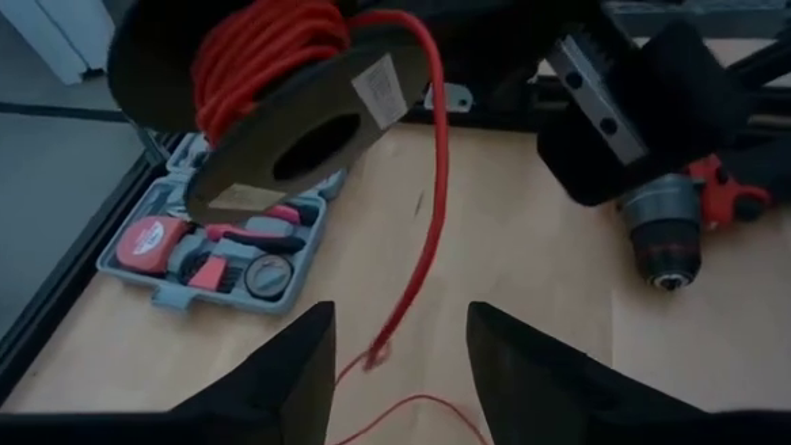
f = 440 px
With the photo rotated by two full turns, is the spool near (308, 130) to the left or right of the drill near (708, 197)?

Left

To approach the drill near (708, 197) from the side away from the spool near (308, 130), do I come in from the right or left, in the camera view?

Right

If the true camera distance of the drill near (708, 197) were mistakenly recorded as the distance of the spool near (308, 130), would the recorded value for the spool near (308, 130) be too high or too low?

Too high

